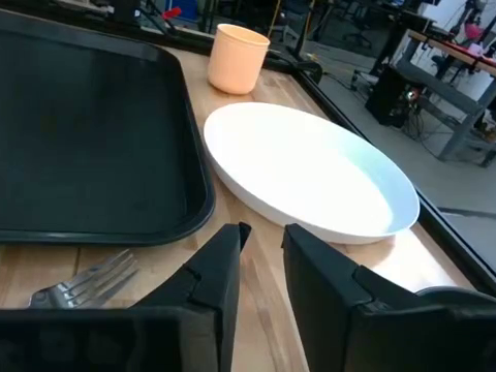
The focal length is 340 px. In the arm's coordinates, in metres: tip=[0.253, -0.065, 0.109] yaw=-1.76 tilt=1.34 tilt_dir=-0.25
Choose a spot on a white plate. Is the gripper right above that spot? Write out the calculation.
White plate: at (308, 175)
Going straight down, the gripper lands: below the image
Gap right in the image ~ 0.111 m
Gap up in the image ~ 0.278 m
Image right, in the arm's axes = (cos(yaw), sin(yaw)) = (cos(-1.76), sin(-1.76)) = (-0.188, -0.982)
Image up, in the arm's axes = (-sin(yaw), cos(yaw)) = (0.982, -0.188)
Move = gap right * image right + gap up * image up = 0.111 * (-0.188, -0.982) + 0.278 * (0.982, -0.188) = (0.252, -0.161) m
Target = tip + move = (0.253, -0.065) + (0.252, -0.161) = (0.505, -0.226) m
Length of the move = sqrt(0.252**2 + (-0.161)**2) = 0.299 m
Lined up (within 0.02 m)? 0.299 >= 0.02, so no
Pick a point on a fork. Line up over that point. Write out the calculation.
Fork: at (90, 288)
Going straight down, the gripper lands: below the image
Gap right in the image ~ -0.079 m
Gap up in the image ~ 0.061 m
Image right, in the arm's axes = (cos(yaw), sin(yaw)) = (cos(-1.76), sin(-1.76)) = (-0.188, -0.982)
Image up, in the arm's axes = (-sin(yaw), cos(yaw)) = (0.982, -0.188)
Move = gap right * image right + gap up * image up = -0.079 * (-0.188, -0.982) + 0.061 * (0.982, -0.188) = (0.075, 0.066) m
Target = tip + move = (0.253, -0.065) + (0.075, 0.066) = (0.328, 0.001) m
Length of the move = sqrt(0.075**2 + 0.066**2) = 0.100 m
Lined up before moving (within 0.02 m)? 0.100 >= 0.02, so no
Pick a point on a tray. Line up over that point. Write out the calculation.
Tray: at (56, 159)
Going straight down, the gripper lands: below the image
Gap right in the image ~ -0.157 m
Gap up in the image ~ 0.195 m
Image right, in the arm's axes = (cos(yaw), sin(yaw)) = (cos(-1.76), sin(-1.76)) = (-0.188, -0.982)
Image up, in the arm's axes = (-sin(yaw), cos(yaw)) = (0.982, -0.188)
Move = gap right * image right + gap up * image up = -0.157 * (-0.188, -0.982) + 0.195 * (0.982, -0.188) = (0.221, 0.118) m
Target = tip + move = (0.253, -0.065) + (0.221, 0.118) = (0.474, 0.053) m
Length of the move = sqrt(0.221**2 + 0.118**2) = 0.251 m
Lined up before moving (within 0.02 m)? 0.251 >= 0.02, so no
